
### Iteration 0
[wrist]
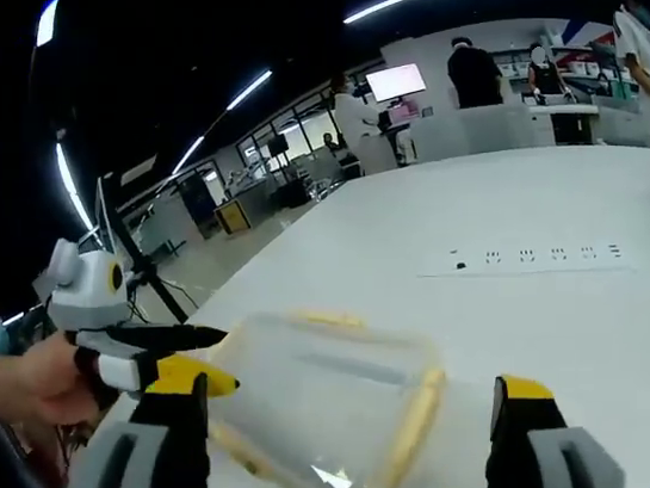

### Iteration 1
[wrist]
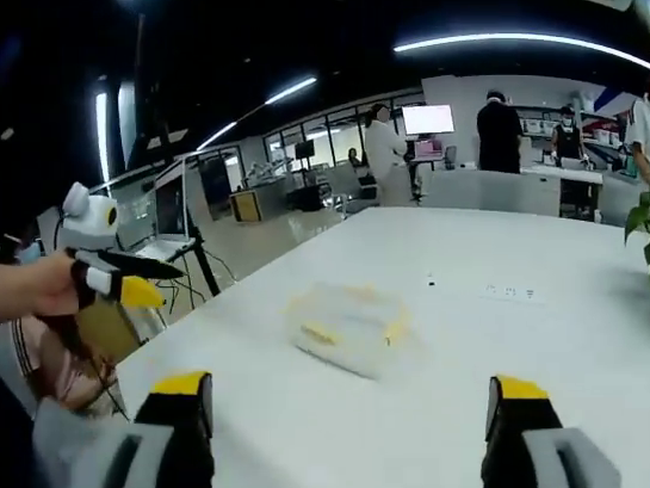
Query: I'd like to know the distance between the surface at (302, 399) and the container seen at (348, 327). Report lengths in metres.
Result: 0.16 metres
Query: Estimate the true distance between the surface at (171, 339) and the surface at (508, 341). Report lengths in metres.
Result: 0.67 metres
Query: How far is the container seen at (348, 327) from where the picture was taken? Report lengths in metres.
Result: 0.42 metres
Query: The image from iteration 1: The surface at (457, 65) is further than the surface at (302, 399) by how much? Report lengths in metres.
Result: 3.11 metres
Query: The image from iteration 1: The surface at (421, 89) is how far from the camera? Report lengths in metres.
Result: 4.32 metres
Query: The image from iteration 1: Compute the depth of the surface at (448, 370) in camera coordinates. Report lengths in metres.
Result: 0.28 metres
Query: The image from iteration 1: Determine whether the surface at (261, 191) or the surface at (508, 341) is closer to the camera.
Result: the surface at (508, 341)
